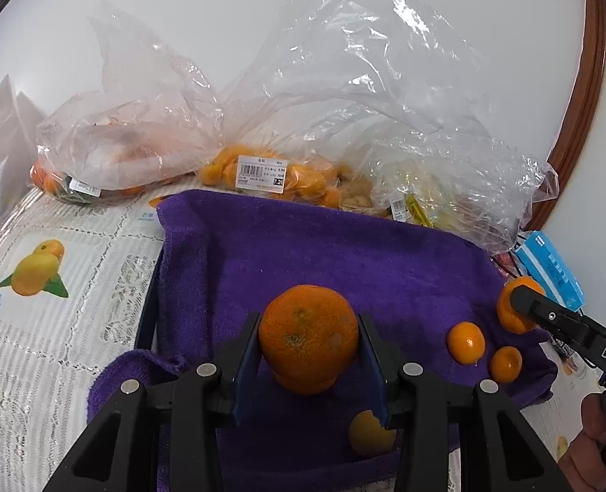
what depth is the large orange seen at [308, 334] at around 9.4 cm
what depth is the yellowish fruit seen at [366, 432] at around 10.6 cm
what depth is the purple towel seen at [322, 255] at around 23.7 cm
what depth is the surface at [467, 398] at around 6.1 cm
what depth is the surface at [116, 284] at around 15.5 cm
